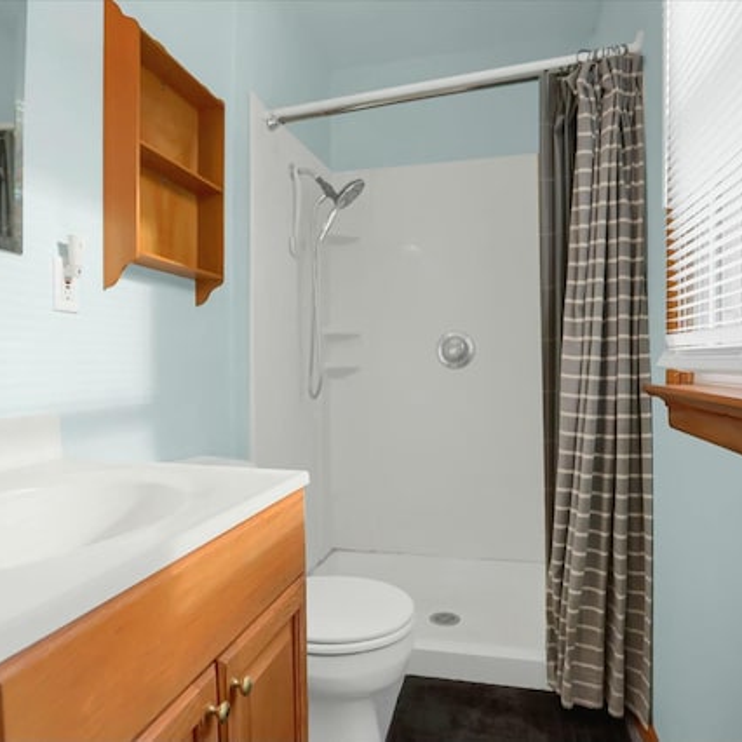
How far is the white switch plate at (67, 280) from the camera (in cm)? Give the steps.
Edges: (67, 247), (67, 312)
True size ≈ 13.4 cm
Size in the image = 312 - 247 = 65 px
Focal length ≈ 590 px
Distance from the camera = focal length × true size / size in the image = 590 × 13.4 / 65 = 121.6 cm
